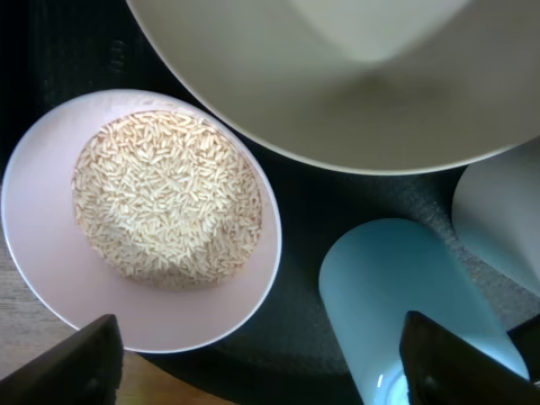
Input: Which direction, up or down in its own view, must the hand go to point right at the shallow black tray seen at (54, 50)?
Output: Up.
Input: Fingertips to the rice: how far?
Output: 103 mm.
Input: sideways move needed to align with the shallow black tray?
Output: Left by 103 mm.
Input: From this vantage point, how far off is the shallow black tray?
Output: 178 mm.
